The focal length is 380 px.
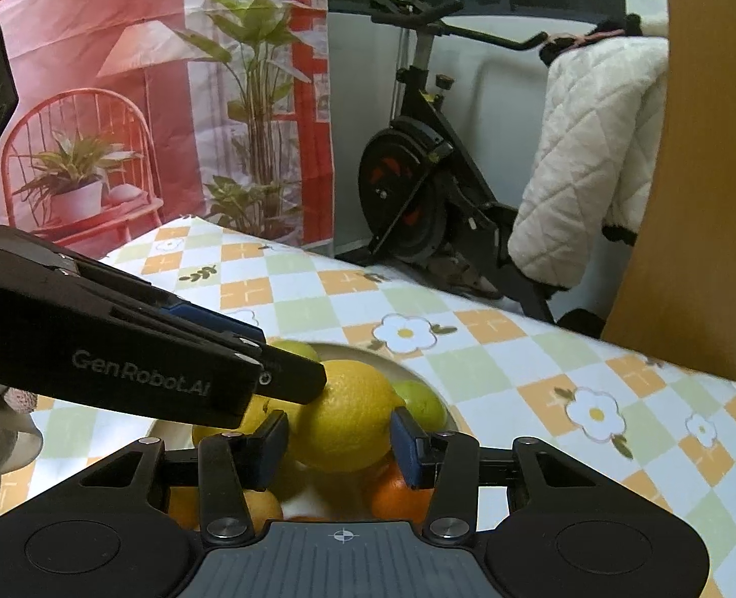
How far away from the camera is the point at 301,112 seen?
958 millimetres

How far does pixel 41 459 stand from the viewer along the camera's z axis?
0.629 ft

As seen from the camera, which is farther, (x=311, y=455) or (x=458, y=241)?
(x=458, y=241)

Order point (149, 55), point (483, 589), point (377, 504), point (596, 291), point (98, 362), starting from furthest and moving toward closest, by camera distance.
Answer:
point (596, 291)
point (149, 55)
point (377, 504)
point (98, 362)
point (483, 589)

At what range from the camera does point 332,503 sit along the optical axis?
0.193 m

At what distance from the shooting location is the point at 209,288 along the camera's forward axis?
1.306 ft

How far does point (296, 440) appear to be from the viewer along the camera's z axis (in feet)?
0.456

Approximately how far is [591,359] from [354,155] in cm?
134.1

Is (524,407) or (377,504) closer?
(377,504)

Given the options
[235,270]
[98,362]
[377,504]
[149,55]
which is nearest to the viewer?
[98,362]

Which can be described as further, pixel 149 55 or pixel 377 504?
pixel 149 55

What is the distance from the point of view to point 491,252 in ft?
3.384

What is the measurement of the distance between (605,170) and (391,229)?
2.905 ft

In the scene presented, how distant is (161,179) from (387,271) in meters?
0.864

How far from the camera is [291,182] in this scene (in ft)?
3.439

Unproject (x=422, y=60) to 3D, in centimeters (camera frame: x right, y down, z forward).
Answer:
(17.8, -73.0, 98.2)

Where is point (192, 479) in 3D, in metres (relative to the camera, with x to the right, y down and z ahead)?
(-0.045, 0.046, 0.081)

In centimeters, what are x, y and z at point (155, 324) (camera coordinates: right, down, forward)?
(-5.0, 0.5, 8.0)

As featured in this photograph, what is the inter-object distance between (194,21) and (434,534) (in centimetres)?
104.2

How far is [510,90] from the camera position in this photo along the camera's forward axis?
106.6 cm

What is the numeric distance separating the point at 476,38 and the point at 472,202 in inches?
26.05

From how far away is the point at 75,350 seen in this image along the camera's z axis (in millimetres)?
60

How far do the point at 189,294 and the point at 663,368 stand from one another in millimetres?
517
